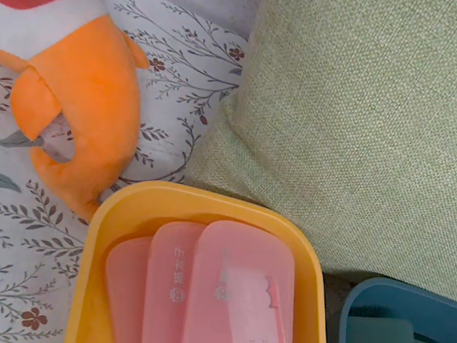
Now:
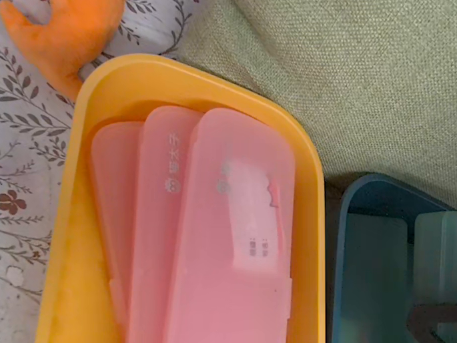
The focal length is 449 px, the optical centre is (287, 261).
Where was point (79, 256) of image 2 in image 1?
out of view
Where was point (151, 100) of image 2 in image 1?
[159, 218]
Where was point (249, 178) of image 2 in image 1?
[247, 283]
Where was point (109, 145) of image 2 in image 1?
[121, 261]
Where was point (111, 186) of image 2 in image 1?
[121, 299]
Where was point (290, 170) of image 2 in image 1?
[290, 271]
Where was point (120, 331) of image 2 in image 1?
out of view
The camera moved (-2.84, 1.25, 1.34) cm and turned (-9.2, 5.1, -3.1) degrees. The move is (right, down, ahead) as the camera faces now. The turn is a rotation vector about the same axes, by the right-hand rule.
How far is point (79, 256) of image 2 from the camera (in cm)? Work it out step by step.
Same point in image 1: out of view, so can't triangulate
Depth by eye ≈ 27.3 cm
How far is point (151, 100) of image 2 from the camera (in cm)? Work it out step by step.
Same point in image 1: (159, 218)
Lens distortion: small, but non-square pixels can throw off triangulation
Depth by eye ≈ 28.3 cm
